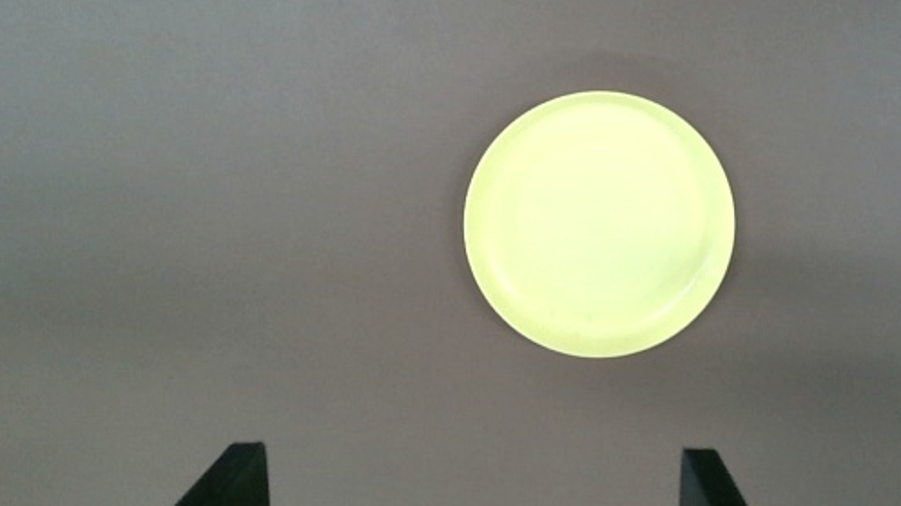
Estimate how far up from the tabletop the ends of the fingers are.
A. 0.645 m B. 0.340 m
B
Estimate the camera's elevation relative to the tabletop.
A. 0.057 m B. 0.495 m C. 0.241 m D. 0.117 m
B
